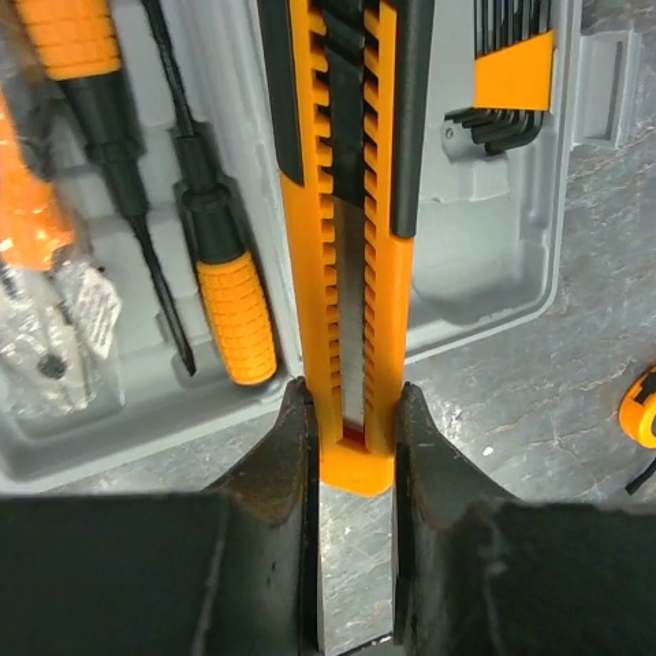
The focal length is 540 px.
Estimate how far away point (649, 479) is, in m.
0.438
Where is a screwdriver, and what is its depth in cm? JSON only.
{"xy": [233, 294], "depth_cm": 19.0}
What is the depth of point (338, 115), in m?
0.088
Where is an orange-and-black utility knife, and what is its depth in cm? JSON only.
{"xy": [345, 60], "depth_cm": 8.2}
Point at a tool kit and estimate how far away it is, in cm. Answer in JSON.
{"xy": [200, 204], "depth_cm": 17.6}
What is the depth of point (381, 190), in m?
0.091
